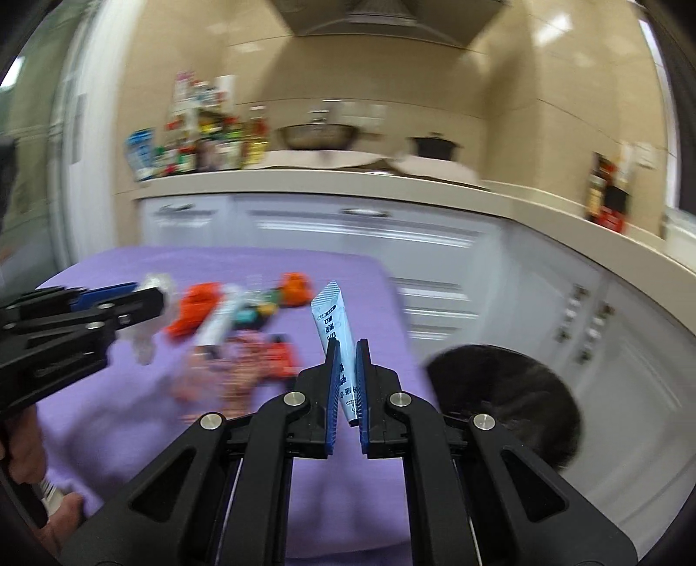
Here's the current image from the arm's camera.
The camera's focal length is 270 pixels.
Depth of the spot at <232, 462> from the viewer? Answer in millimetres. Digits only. 61
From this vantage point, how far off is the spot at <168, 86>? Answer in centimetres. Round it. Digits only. 67
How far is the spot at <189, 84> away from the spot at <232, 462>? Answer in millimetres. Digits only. 1254
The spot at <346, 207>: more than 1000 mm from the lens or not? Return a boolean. false
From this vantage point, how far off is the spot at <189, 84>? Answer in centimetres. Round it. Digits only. 73
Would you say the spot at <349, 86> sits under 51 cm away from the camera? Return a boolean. false
